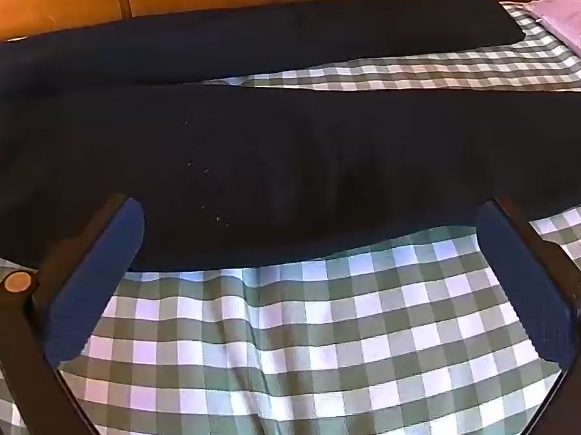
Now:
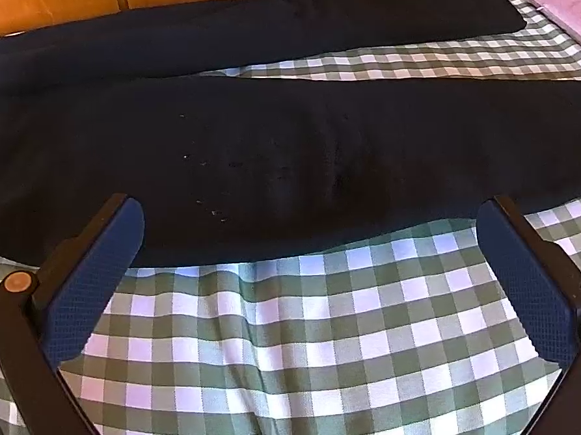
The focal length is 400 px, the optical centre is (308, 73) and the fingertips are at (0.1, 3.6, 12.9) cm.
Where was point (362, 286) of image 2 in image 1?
[363, 291]
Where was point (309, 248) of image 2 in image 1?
[311, 253]
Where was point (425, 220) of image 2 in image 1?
[425, 227]
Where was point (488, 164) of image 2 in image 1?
[486, 174]
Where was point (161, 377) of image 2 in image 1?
[165, 379]
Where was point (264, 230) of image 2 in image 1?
[266, 236]
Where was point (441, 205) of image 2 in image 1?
[441, 212]
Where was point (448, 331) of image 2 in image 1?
[448, 335]
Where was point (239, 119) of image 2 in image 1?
[241, 127]
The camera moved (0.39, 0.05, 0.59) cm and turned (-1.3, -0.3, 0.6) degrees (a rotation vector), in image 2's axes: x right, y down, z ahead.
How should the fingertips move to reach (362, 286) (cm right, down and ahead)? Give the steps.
In image 1: (363, 291)
Lens distortion: too large to triangulate
Estimated depth ≈ 21.7 cm
Right of the camera ≈ 3.2 cm
Down from the camera ≈ 13.0 cm
Offset = (right, down, depth) - fingertips = (3.2, 13.0, 21.7) - (0.1, 3.6, 12.9) = (3.1, 9.4, 8.8) cm
Between the fingers? no
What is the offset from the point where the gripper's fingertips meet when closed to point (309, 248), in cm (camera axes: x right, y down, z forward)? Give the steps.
In image 1: (311, 253)
Lens distortion: too large to triangulate
Estimated depth ≈ 22.7 cm
Right of the camera ≈ 0.0 cm
Down from the camera ≈ 10.6 cm
Offset = (right, down, depth) - fingertips = (0.0, 10.6, 22.7) - (0.1, 3.6, 12.9) = (-0.1, 7.0, 9.8) cm
Between the fingers? no
